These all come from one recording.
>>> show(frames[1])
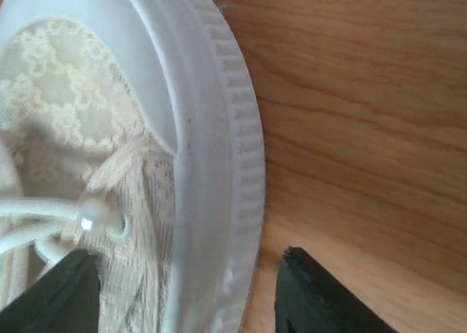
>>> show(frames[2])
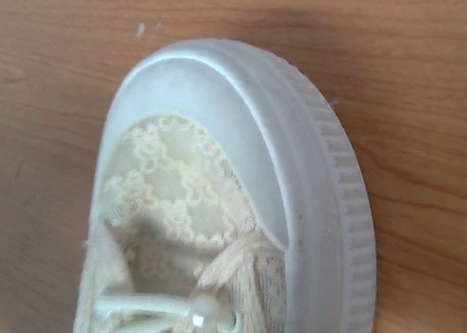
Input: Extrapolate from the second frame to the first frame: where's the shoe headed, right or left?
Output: left
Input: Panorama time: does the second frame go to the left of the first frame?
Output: yes
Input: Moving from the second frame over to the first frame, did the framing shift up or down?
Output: down
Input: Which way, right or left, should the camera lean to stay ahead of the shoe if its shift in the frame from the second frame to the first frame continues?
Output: left
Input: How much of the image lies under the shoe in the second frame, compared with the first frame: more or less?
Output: less
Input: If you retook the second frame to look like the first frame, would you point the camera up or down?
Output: down
